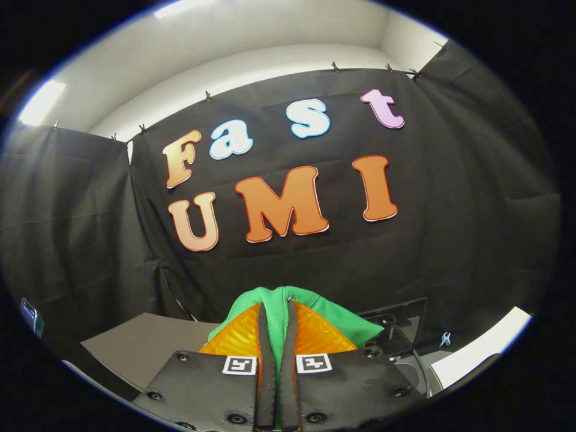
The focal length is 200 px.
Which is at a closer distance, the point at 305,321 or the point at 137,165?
the point at 305,321

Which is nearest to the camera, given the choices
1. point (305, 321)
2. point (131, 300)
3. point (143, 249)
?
point (305, 321)

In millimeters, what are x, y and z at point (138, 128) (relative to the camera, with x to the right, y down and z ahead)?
(-1182, -843, 1089)

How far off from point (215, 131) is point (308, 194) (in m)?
0.672

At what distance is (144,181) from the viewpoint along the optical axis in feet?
3.462

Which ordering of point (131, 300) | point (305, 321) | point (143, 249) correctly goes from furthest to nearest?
point (143, 249)
point (131, 300)
point (305, 321)

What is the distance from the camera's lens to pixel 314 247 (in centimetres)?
87.2

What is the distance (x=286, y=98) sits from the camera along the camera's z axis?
35.30 inches

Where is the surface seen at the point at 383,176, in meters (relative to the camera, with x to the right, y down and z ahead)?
(0.435, -0.207, 0.804)

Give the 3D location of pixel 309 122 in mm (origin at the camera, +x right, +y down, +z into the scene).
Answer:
(114, -529, 869)

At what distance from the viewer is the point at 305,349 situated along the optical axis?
0.075 metres

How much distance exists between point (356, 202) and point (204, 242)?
803 mm

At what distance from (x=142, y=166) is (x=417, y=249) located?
5.720ft

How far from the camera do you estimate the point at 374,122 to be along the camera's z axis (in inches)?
31.66

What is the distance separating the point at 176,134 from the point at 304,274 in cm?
123.7

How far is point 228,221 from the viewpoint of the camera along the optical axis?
3.097ft

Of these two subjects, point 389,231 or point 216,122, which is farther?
point 216,122

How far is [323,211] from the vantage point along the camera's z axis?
859mm

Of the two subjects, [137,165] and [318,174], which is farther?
[137,165]

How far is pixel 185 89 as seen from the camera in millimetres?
1037

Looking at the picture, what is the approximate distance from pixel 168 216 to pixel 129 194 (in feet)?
1.215

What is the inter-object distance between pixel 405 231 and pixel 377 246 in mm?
162

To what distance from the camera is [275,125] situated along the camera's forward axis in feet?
2.963
